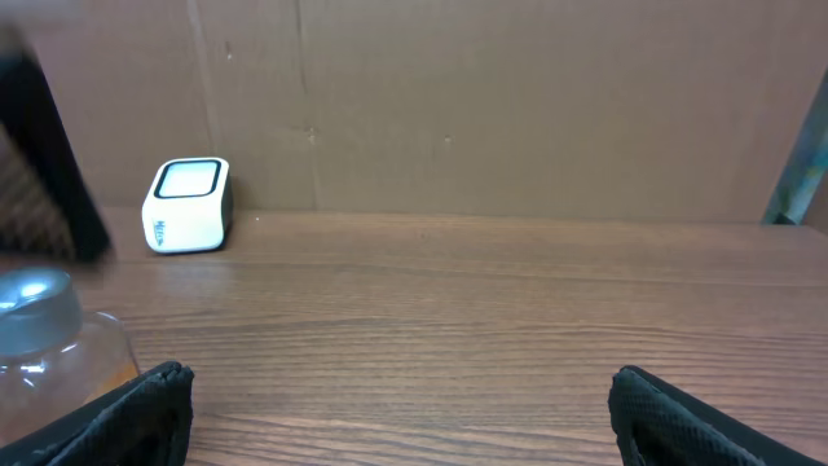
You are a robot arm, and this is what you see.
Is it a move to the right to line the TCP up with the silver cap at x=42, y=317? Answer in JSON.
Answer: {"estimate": false}
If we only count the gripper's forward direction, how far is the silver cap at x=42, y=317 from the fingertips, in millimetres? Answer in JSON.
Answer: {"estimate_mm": 64}
